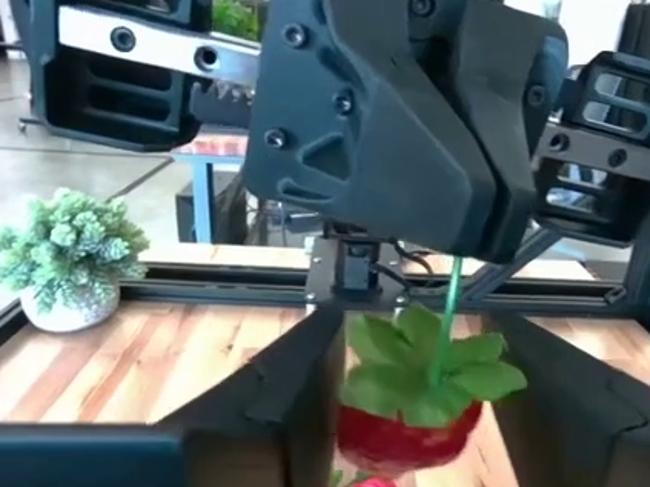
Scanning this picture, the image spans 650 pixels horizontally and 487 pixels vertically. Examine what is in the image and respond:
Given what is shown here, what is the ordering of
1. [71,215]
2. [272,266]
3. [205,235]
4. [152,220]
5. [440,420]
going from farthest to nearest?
[152,220] > [205,235] > [272,266] > [71,215] > [440,420]

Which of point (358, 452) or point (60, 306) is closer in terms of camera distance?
point (358, 452)

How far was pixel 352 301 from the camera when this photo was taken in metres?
0.62

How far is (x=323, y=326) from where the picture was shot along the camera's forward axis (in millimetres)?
92

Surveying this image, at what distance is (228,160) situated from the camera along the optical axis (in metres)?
1.72

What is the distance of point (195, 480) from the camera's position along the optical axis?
0.04 metres

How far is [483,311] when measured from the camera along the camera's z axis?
62.1 centimetres

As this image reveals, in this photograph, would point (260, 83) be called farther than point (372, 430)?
Yes

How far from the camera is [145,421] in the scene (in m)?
0.45

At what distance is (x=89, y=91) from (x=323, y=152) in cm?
6.9

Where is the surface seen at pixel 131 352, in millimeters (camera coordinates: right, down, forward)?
(-202, 115, 542)

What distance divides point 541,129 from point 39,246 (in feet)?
1.66

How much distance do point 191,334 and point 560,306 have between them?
0.45m

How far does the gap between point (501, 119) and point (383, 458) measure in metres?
0.08

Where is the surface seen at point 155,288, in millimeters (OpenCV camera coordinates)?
(-209, 56, 641)

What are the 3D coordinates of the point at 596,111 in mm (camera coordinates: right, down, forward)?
(87, -42, 151)

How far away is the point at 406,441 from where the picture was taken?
0.09 meters

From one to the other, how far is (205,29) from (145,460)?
13.2 centimetres

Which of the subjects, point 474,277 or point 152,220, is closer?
point 474,277

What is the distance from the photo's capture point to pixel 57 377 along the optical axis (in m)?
0.50

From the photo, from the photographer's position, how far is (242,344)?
0.56 m

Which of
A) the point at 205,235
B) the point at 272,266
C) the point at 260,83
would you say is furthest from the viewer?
the point at 205,235

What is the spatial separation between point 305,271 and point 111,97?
21.91 inches
